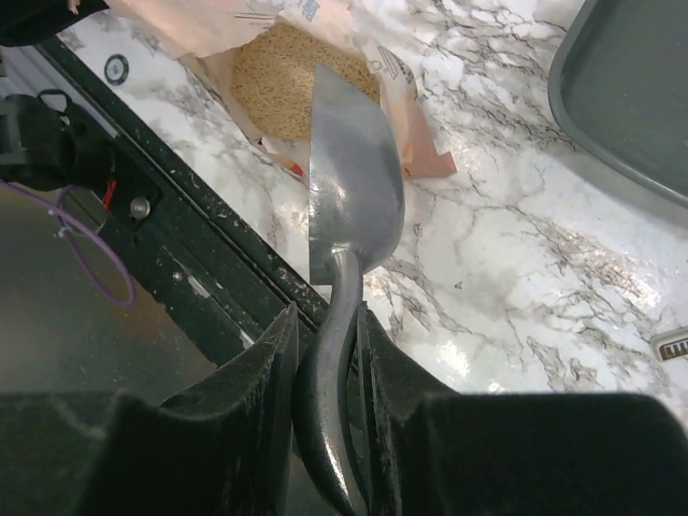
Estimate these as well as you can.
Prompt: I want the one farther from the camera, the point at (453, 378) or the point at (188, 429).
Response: point at (453, 378)

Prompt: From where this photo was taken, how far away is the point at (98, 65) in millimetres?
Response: 558

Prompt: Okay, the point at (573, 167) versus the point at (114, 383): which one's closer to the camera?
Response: point at (573, 167)

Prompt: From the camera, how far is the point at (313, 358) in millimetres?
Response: 125

